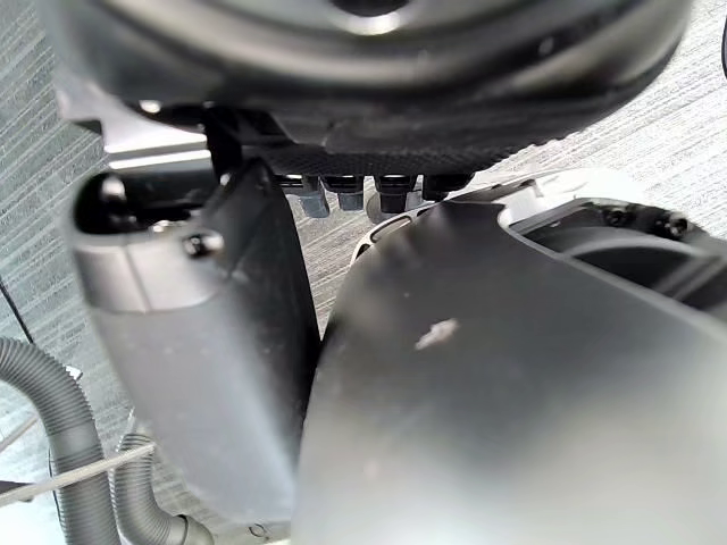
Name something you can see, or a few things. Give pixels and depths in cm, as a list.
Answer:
- floor [693,125]: 56.2 cm

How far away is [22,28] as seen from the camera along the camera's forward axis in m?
0.671

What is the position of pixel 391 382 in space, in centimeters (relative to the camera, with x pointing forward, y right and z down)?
(6.4, 0.3, 2.0)

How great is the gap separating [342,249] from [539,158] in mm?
390

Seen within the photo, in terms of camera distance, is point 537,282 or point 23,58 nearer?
point 537,282

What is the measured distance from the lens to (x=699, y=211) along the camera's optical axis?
58.8 centimetres

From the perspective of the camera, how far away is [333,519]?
50 mm

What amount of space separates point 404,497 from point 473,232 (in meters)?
0.074

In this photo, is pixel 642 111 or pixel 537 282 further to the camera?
pixel 642 111

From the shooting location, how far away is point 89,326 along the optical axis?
782 millimetres

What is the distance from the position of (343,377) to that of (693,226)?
9.7 centimetres

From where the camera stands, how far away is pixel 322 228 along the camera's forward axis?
2.233ft

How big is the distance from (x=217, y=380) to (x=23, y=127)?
1041 millimetres

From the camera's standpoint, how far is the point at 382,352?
0.073m

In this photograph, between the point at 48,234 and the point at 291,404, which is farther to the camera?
the point at 48,234

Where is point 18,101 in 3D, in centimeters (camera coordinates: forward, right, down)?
(70.3, -75.7, -37.3)

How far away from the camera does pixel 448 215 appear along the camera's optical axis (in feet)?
0.406

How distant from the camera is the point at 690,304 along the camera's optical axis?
0.078 metres
